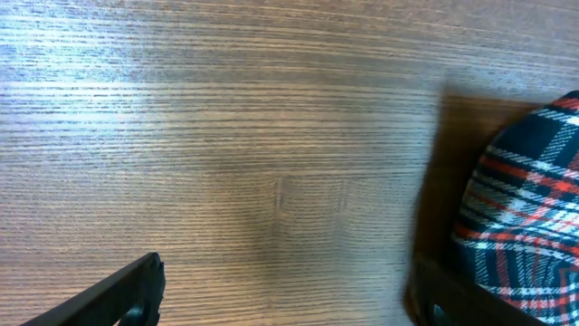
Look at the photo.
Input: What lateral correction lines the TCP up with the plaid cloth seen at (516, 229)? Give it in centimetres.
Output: 12.4 cm right
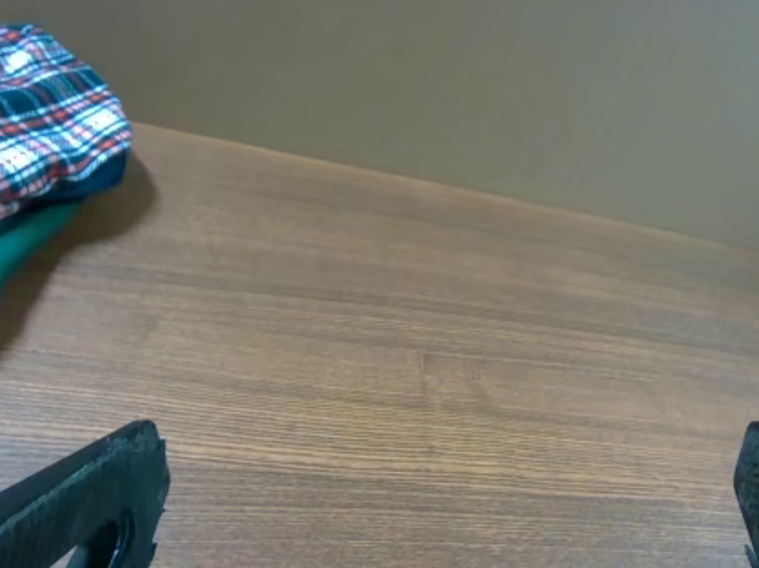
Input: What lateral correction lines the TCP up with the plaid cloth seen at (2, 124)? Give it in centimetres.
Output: 27.7 cm left
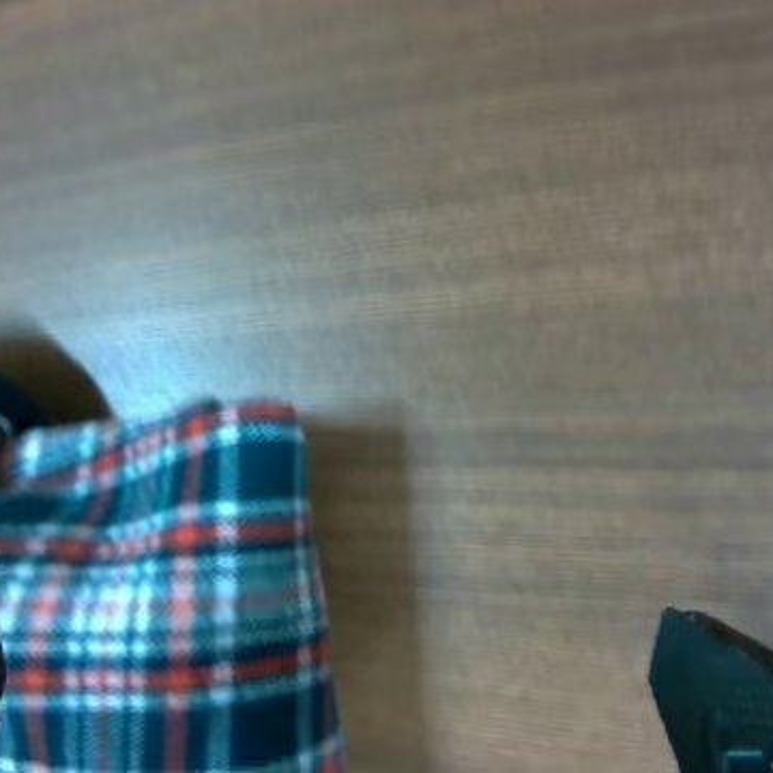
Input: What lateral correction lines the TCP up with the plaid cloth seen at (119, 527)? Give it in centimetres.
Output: 6.9 cm left
